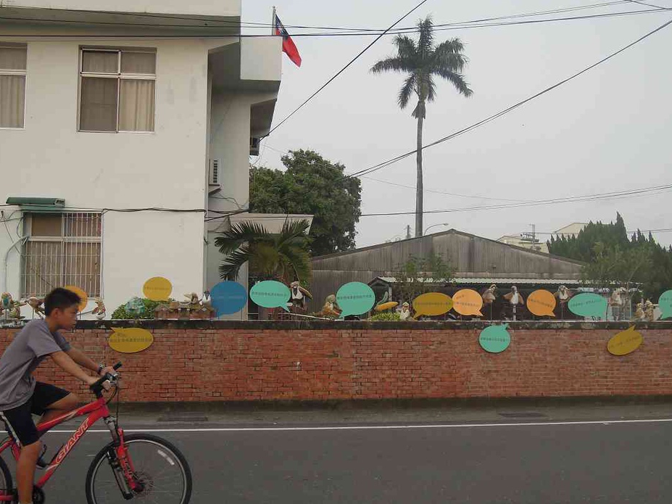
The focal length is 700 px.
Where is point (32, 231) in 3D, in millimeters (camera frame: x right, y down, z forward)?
(-6057, -405, 13961)

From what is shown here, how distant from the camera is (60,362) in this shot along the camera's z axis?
5.10 metres

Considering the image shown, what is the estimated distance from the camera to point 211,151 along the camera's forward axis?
1836 cm

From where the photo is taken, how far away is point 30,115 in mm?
14013

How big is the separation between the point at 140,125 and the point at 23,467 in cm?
1055

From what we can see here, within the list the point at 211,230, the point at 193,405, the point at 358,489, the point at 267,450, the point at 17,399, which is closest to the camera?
the point at 17,399

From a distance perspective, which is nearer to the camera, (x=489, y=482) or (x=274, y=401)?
(x=489, y=482)

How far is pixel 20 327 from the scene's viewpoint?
37.5 ft

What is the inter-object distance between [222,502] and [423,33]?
35579mm

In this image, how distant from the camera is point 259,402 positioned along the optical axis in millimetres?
11737

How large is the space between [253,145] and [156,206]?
10673 millimetres

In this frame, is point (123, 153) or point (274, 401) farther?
point (123, 153)

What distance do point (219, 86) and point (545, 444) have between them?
12990 mm

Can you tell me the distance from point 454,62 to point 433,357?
28.6 metres

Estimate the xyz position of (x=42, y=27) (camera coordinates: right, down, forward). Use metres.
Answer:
(-5.90, -4.50, 14.09)

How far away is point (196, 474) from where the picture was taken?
7.01 meters

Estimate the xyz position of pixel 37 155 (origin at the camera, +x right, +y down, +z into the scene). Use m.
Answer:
(-5.96, -1.92, 13.97)

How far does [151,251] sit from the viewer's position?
46.3 ft

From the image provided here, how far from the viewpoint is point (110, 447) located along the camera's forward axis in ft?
17.0

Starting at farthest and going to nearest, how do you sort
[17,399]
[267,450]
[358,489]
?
[267,450] > [358,489] > [17,399]

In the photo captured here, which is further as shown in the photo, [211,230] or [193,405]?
[211,230]

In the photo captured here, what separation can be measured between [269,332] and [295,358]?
2.06 ft

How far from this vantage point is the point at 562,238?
169 feet
